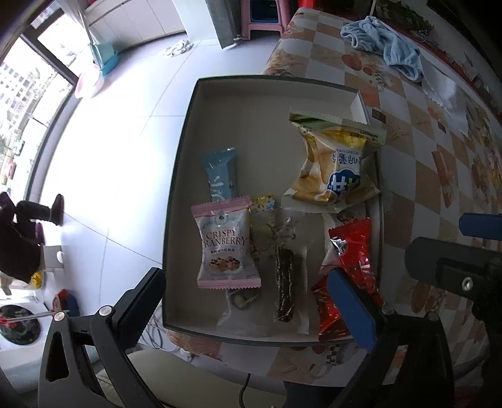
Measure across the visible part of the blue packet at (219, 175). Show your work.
Real span ≈ 3.1 cm
Endpoints: (208, 178), (235, 172)
Apparent span = √((235 − 208)² + (178 − 172)²) = 28 px
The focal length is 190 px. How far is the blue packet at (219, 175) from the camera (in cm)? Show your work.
Distance from the camera = focal length × real span ÷ apparent span = 190 × 3.1 ÷ 28 = 21.0 cm
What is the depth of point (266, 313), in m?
0.18
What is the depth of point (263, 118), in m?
0.22
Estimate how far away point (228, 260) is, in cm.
17.4
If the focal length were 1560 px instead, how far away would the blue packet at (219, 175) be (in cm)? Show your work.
Distance from the camera = focal length × real span ÷ apparent span = 1560 × 3.1 ÷ 28 = 172.7 cm
